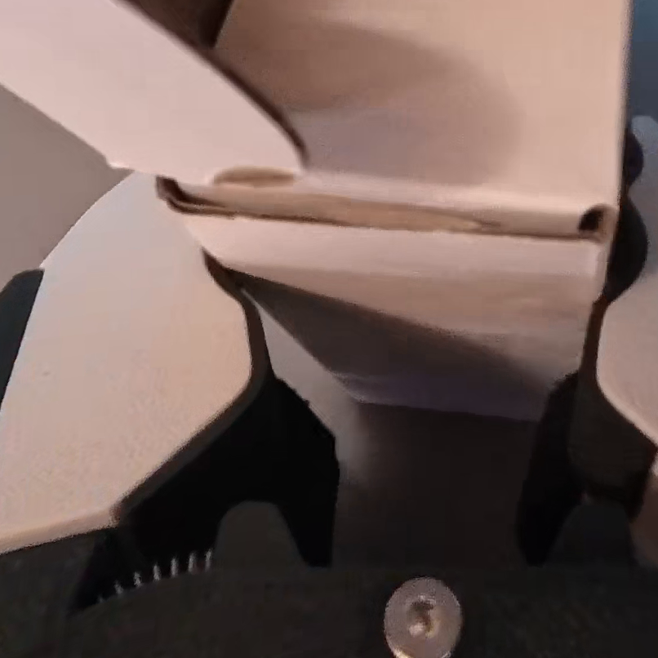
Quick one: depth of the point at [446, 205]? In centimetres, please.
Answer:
6.6 cm.
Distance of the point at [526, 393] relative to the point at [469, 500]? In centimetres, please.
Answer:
4.0 cm.
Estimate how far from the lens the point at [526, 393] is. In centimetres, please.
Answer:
12.9 cm.
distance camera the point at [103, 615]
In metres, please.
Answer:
0.060 m.
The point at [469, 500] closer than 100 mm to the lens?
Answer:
Nope.
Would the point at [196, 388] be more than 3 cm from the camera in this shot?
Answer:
Yep.
